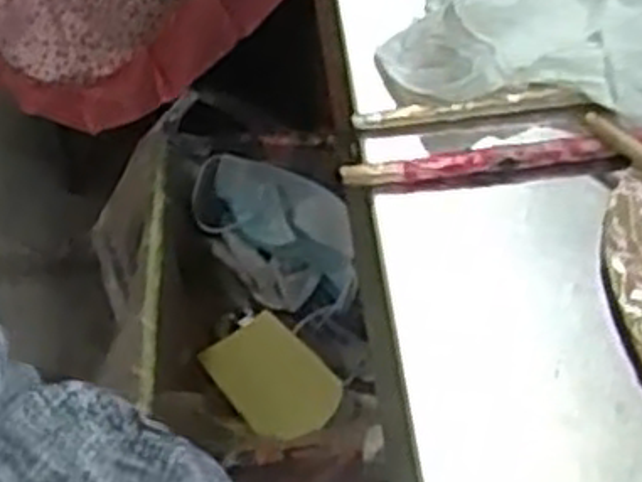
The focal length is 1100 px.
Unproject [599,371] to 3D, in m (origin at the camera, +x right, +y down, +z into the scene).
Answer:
(0.100, 0.047, 0.421)

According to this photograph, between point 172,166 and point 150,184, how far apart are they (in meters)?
0.027

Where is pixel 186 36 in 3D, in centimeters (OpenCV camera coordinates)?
(-12.1, -18.4, 98.1)

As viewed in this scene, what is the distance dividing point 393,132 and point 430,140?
0.017m

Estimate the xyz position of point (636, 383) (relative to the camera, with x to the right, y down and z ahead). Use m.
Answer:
(0.112, 0.051, 0.421)

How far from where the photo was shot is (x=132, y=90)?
1.060 meters

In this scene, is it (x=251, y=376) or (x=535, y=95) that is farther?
(x=251, y=376)

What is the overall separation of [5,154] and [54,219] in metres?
0.109

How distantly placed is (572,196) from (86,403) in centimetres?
22.8

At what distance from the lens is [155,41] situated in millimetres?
999

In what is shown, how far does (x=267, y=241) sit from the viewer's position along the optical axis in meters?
0.936

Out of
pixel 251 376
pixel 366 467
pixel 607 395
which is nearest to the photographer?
pixel 607 395

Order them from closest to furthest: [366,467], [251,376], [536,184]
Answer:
[536,184], [366,467], [251,376]

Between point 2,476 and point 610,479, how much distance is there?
210mm

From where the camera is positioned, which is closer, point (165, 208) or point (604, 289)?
point (604, 289)

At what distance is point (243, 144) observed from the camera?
3.092 ft

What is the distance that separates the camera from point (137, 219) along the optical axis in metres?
0.965

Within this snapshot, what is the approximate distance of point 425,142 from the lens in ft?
1.588

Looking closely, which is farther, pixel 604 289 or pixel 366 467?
pixel 366 467

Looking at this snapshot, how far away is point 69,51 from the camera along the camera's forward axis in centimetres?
105.8

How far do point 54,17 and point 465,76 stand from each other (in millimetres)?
664

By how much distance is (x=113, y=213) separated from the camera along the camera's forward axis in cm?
98.3

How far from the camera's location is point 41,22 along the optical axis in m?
1.046
